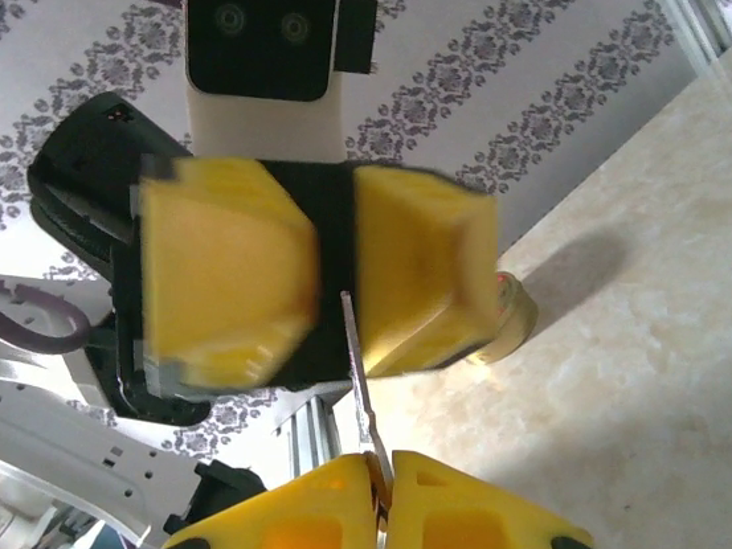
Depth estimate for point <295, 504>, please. 7.2 centimetres
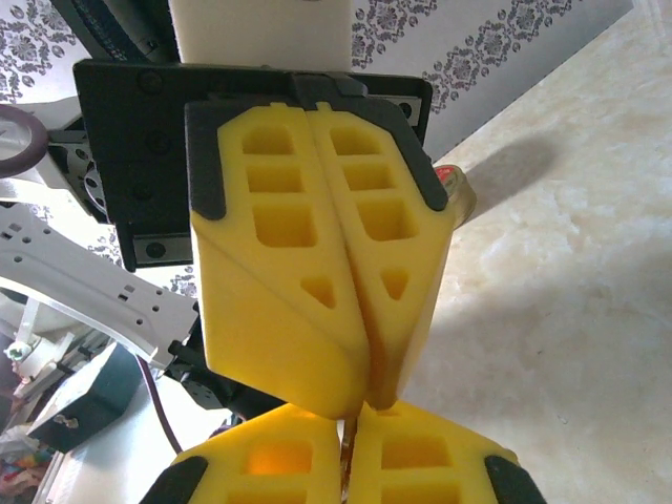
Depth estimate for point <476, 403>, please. 33.2 centimetres
